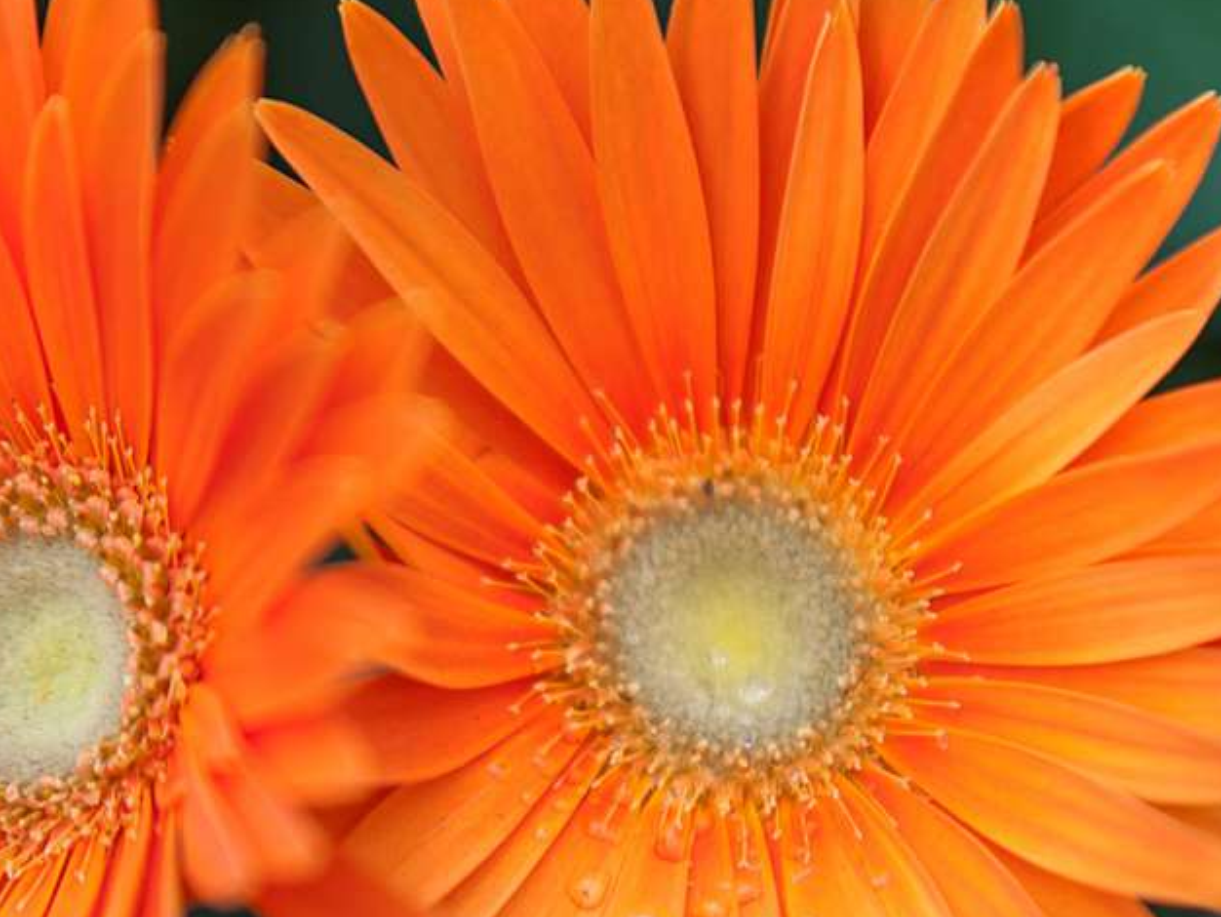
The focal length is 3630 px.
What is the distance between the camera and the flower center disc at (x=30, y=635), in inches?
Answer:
9.2 in
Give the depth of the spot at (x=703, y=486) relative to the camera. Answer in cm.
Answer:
23.4 cm
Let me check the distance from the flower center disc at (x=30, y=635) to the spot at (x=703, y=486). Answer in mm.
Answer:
45 mm
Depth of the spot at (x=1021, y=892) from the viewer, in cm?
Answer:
20.6 cm
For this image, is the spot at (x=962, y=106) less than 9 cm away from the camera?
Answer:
no
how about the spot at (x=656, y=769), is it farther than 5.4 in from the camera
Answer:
yes
